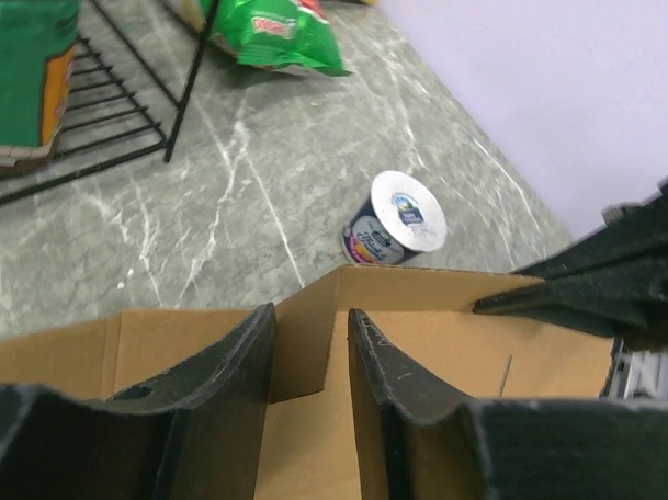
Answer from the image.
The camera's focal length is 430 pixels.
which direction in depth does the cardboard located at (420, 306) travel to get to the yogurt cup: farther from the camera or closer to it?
farther
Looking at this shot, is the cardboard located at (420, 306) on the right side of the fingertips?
yes
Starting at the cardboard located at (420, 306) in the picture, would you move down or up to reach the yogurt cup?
up
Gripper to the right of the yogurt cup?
no
